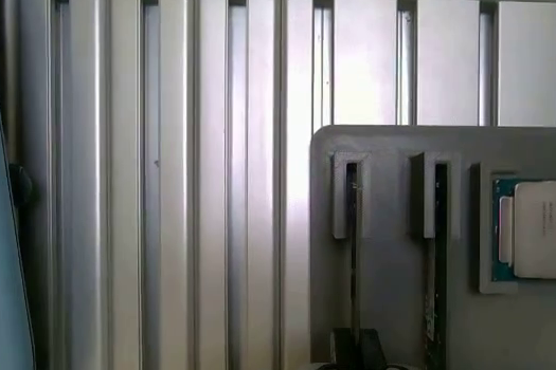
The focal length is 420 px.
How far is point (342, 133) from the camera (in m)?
0.187
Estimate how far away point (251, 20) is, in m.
0.193
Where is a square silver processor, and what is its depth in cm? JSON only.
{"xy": [552, 220], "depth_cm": 17.6}
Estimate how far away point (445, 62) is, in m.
0.196
